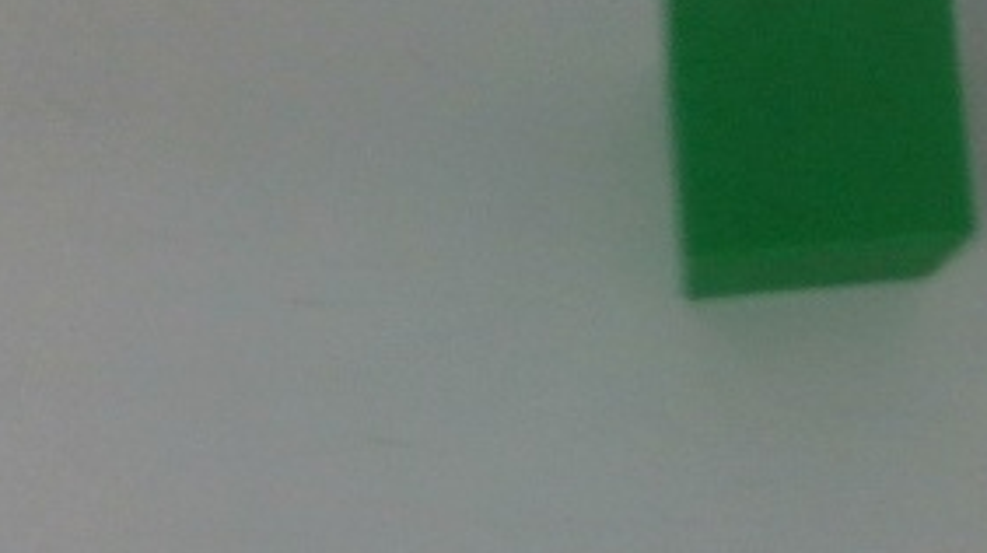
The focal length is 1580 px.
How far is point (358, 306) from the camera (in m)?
0.311
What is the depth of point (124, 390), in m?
0.310
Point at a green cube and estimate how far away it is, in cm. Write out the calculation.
Location: (820, 127)
Opposite edges: (672, 140), (965, 114)
Apparent size = sqrt((965 - 672)^2 + (140 - 114)^2) = 294 px
True size ≈ 4.9 cm
Depth = focal length * true size / apparent size = 1580 * 4.9 / 294 = 26.3 cm
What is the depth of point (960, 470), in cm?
30.6
